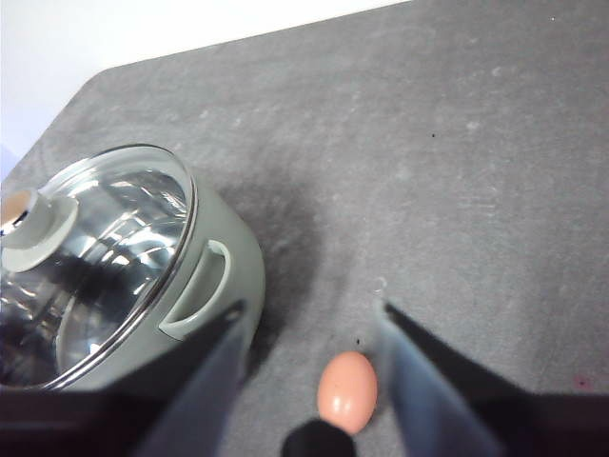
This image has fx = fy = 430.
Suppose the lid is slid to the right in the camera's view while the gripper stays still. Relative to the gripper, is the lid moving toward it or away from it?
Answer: Toward it.
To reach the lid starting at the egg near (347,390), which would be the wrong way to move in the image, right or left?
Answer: Right.
